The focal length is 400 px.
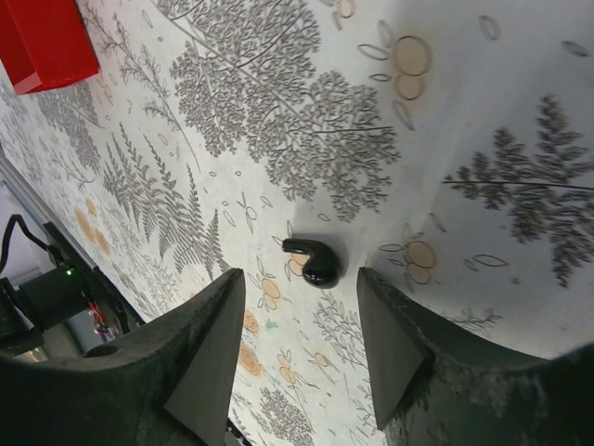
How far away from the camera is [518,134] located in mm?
95

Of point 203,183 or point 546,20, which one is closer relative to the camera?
point 546,20

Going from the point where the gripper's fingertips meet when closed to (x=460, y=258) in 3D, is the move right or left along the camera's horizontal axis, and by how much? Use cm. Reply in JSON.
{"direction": "right", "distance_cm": 4.7}

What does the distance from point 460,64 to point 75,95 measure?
0.903 feet

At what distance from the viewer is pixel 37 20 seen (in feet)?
0.70

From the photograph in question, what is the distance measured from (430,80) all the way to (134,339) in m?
0.09

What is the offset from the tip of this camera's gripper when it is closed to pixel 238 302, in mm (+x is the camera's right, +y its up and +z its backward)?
(-21, -7, 15)

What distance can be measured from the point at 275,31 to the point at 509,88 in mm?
78

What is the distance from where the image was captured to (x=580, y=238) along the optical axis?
9.4 centimetres

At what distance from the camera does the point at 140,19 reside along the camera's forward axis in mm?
187

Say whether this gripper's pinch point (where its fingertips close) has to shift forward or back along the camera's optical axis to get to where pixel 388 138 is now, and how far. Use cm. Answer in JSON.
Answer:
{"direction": "back", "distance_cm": 2.9}

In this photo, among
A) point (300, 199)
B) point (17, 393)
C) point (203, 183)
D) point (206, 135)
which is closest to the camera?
point (17, 393)

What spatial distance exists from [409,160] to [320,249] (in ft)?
0.18

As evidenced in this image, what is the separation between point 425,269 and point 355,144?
0.05m

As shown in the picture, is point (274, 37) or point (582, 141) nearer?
point (582, 141)

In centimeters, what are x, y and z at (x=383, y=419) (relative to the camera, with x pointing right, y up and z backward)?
(2.3, -5.3, -10.6)

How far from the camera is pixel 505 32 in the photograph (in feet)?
0.29

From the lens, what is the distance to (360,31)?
11.3 cm

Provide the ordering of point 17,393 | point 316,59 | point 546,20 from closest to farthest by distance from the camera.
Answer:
1. point 17,393
2. point 546,20
3. point 316,59

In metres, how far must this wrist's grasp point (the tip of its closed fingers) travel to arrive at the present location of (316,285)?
0.01

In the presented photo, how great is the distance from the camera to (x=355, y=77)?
120 millimetres

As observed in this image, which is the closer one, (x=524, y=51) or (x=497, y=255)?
(x=524, y=51)

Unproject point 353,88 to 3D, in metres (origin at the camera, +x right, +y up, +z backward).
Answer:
(0.017, 0.041, -0.122)

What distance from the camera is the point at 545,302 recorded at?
0.11 m

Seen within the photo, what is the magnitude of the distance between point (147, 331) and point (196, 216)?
14.5 cm

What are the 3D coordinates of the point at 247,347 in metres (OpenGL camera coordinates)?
(-0.031, -0.079, -0.255)

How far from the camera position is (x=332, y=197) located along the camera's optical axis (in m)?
0.15
